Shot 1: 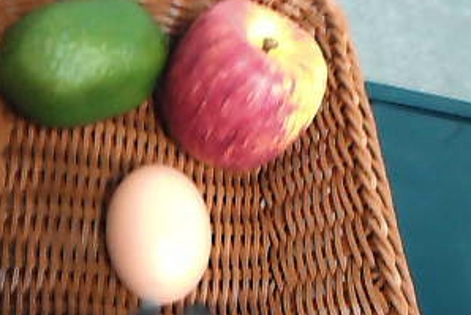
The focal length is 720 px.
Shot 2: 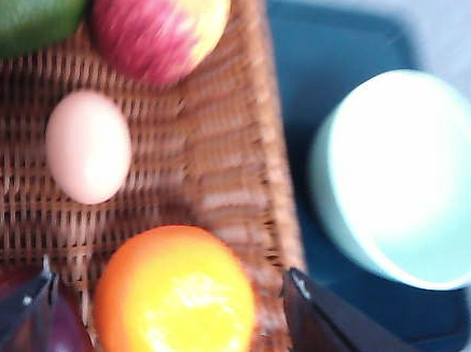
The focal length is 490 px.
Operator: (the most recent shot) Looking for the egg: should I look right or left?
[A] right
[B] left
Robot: B
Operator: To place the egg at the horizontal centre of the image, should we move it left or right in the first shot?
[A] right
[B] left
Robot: A
